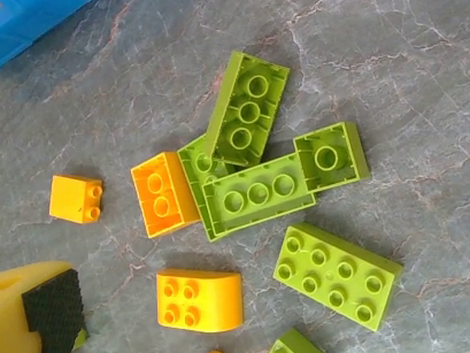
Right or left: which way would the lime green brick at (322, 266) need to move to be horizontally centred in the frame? left
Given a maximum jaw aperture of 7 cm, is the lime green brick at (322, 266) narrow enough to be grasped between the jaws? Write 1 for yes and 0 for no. 1
